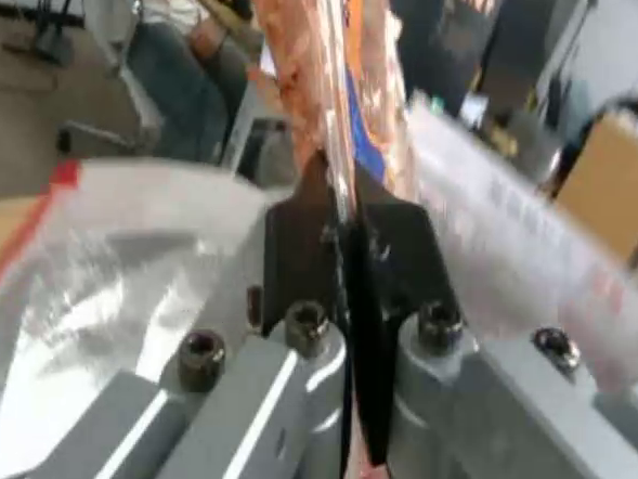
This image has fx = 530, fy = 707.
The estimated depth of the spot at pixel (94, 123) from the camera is 234 cm.
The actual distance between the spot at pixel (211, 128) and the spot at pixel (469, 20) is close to 77 cm.
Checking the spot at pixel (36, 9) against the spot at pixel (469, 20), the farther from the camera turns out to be the spot at pixel (36, 9).
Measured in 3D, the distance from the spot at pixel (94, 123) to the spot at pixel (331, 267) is 250 cm.
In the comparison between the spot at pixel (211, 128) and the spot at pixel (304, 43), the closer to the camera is the spot at pixel (304, 43).
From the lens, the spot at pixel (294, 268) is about 11 cm away.
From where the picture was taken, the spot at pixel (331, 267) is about 11 cm away.
